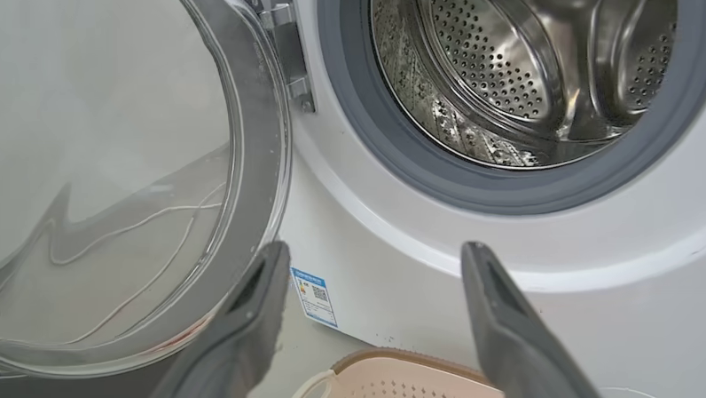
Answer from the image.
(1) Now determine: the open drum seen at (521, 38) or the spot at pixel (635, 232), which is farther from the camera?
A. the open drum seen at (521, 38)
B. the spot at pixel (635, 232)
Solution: A.
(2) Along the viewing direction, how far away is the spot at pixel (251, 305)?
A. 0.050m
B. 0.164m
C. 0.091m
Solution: C.
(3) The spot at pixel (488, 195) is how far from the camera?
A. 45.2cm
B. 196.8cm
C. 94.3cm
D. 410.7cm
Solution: A.
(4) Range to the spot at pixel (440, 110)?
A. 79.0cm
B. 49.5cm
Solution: A.
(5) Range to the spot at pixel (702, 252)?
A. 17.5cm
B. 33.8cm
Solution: B.
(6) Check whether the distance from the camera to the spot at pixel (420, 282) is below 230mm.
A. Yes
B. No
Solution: B.
